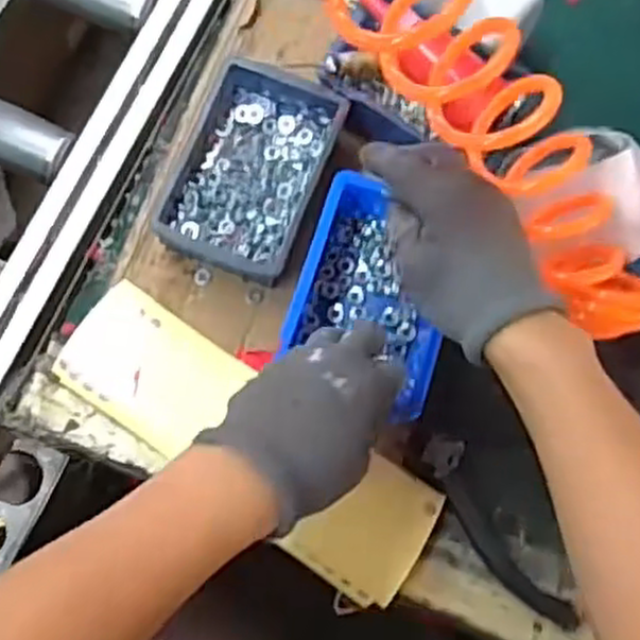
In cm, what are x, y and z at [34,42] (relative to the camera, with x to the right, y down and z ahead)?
(-45.6, -44.1, 124.3)

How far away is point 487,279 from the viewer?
0.424m

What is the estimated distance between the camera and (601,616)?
0.380 m

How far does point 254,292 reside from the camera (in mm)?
572

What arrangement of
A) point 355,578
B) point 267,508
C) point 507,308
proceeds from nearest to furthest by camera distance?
point 267,508 → point 507,308 → point 355,578

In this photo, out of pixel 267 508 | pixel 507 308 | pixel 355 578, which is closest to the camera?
pixel 267 508

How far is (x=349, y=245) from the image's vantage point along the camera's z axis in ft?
1.895

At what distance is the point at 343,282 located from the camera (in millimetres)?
576

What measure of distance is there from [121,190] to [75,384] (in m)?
0.146

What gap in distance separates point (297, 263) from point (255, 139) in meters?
0.108

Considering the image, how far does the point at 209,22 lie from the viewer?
619 millimetres

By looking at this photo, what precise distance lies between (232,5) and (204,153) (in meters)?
0.147

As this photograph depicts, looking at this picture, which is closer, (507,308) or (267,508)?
(267,508)

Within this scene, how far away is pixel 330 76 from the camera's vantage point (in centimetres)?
55.8

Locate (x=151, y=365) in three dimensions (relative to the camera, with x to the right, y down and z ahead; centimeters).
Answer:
(-11.8, 3.1, 55.4)

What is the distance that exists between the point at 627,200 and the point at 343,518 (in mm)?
267

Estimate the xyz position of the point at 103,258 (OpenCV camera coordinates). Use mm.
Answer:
(-155, -44, 565)

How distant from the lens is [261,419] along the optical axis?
39.6 centimetres

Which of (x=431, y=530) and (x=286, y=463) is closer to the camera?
(x=286, y=463)

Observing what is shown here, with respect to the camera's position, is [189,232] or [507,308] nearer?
[507,308]

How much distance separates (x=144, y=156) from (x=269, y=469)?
1.014 ft

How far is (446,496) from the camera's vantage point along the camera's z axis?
0.552 m

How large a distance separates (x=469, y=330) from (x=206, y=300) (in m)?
0.217
